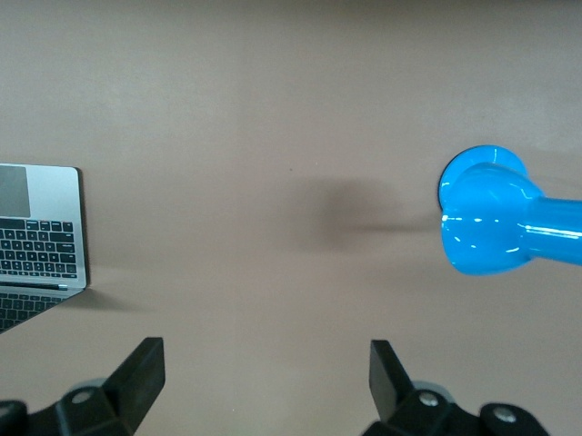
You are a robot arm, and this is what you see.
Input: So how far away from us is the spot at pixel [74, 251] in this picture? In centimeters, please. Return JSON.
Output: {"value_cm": 59.7}
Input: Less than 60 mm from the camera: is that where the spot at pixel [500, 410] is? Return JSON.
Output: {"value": false}
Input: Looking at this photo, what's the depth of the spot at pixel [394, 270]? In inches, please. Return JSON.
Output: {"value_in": 23.8}
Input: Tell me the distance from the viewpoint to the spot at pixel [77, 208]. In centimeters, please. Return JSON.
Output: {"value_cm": 58.1}
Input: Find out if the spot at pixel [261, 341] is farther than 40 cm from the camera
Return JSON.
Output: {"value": true}
